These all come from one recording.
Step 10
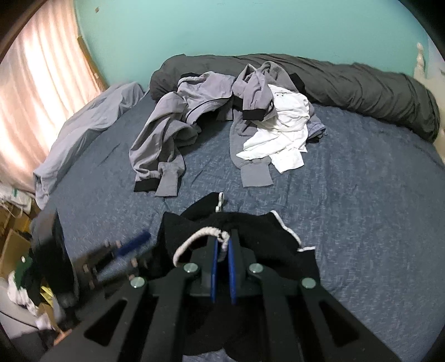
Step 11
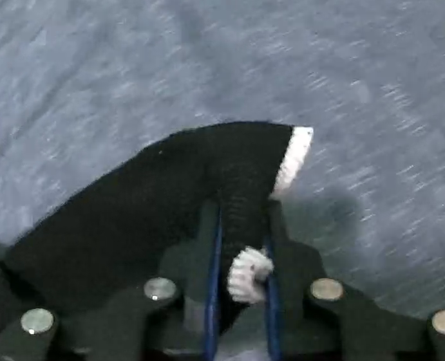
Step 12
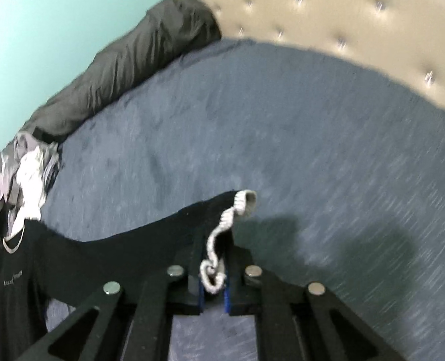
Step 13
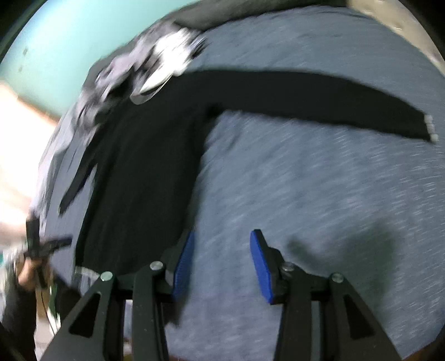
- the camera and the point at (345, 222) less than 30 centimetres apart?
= yes
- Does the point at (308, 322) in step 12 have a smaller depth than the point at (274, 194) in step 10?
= yes
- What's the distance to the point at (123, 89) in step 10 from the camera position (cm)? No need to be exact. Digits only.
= 102
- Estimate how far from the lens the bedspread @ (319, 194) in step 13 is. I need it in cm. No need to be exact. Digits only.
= 17
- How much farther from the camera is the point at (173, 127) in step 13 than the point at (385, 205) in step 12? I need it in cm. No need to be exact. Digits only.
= 18
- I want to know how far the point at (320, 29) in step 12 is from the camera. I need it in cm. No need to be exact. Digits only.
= 31
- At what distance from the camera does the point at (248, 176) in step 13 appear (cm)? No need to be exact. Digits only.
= 23
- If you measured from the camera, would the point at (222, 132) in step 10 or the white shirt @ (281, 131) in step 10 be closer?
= white shirt @ (281, 131) in step 10
